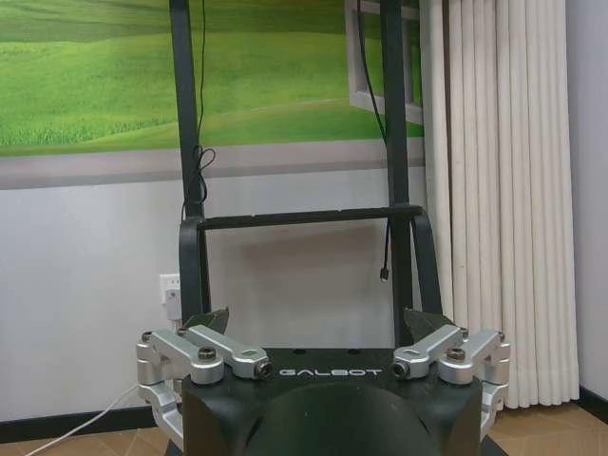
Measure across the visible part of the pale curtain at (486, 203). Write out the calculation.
True size ≈ 37.3 cm
Edges: (429, 206), (571, 200)
Apparent size = sqrt((571 - 429)^2 + (206 - 200)^2) = 142 px
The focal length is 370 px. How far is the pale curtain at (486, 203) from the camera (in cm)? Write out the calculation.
Depth = focal length * true size / apparent size = 370 * 37.3 / 142 = 97.2 cm
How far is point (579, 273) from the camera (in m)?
0.992
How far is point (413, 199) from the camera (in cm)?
106.3
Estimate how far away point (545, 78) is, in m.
0.936
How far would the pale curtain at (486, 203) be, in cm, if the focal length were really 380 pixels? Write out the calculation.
Depth = focal length * true size / apparent size = 380 * 37.3 / 142 = 99.8 cm
